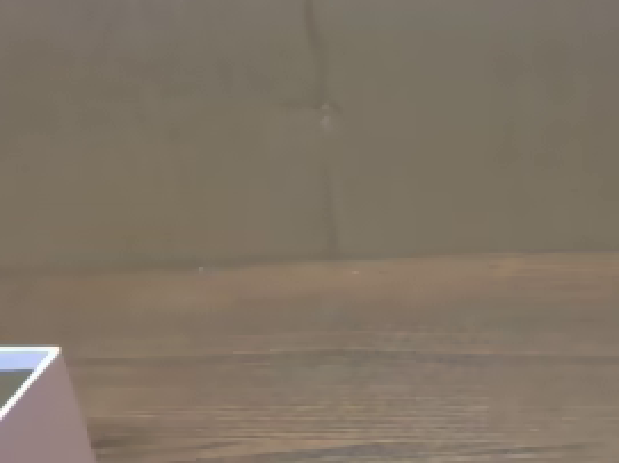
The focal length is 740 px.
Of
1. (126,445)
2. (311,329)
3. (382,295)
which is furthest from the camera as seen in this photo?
(382,295)

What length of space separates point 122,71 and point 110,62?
0.036ft

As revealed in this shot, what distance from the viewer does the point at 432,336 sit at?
0.503m

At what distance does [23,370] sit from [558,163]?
42.1 cm

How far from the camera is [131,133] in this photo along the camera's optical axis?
2.059 ft

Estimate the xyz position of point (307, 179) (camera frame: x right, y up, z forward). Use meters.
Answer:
(-0.001, 0.042, 0.617)

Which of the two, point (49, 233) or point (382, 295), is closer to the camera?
point (382, 295)

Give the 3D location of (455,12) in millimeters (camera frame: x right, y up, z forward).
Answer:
(107, 158, 549)

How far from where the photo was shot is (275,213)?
63.4 cm

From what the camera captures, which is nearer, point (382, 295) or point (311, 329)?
point (311, 329)

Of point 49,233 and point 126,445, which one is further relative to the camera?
point 49,233

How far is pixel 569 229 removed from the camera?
59.7 cm

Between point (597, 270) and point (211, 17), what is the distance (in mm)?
355

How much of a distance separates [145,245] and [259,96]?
0.175m

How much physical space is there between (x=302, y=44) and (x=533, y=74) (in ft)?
0.572

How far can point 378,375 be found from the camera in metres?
0.468

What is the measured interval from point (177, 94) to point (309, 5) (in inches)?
5.05

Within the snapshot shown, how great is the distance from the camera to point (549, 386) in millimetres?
433

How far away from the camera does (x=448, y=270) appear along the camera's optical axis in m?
0.597

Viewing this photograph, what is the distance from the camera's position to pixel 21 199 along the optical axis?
670 millimetres

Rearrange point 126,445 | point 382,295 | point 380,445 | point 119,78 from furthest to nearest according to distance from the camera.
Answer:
point 119,78
point 382,295
point 126,445
point 380,445

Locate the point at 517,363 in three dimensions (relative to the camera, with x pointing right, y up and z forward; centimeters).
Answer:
(13.2, -8.4, 46.1)

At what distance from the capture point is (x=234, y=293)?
606mm
